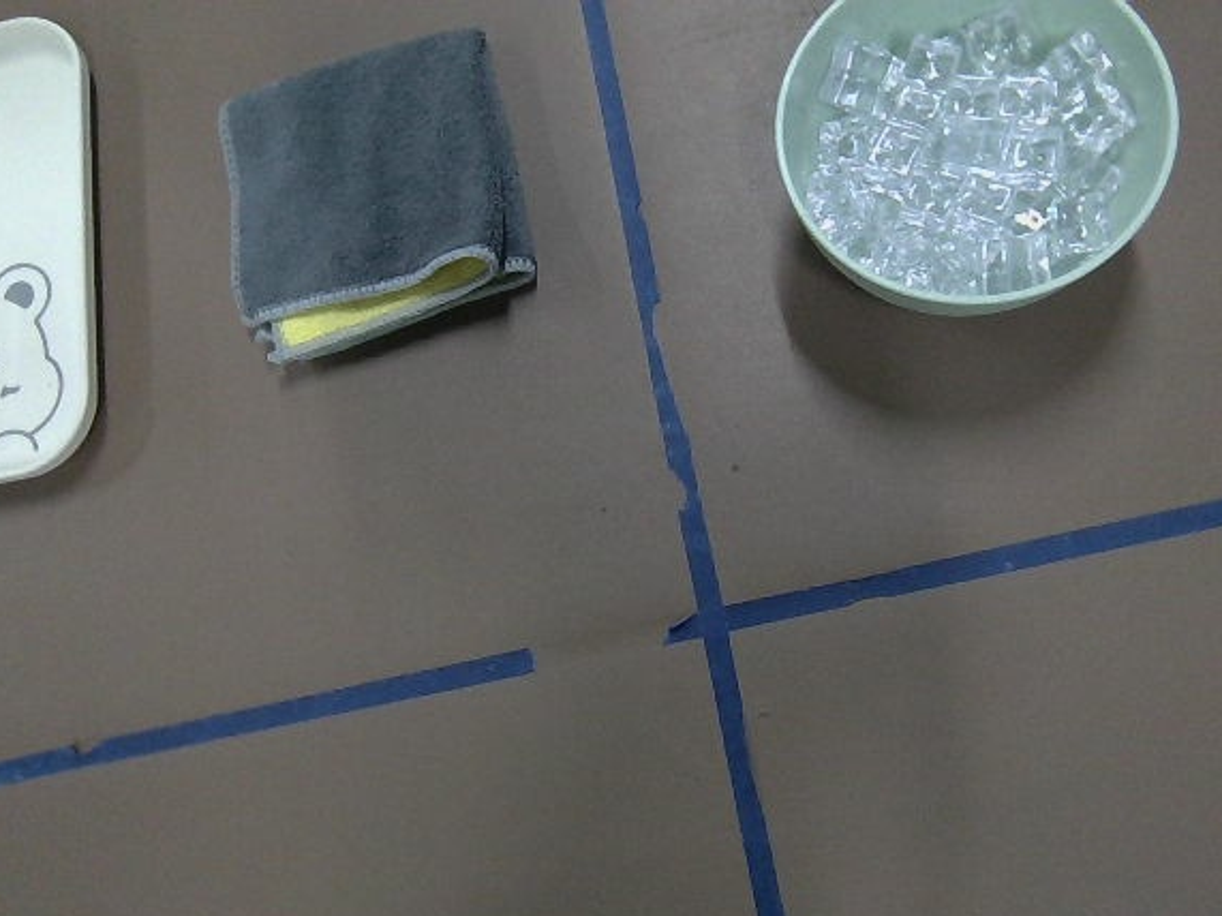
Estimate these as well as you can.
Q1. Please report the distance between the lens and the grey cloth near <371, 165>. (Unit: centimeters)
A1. Approximately 41.7cm.

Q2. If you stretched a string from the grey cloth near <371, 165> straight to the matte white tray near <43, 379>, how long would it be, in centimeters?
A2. Just about 17.5cm.

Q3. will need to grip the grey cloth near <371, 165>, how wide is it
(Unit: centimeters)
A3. Maybe 12.4cm.

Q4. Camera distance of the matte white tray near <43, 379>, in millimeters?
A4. Approximately 435mm.

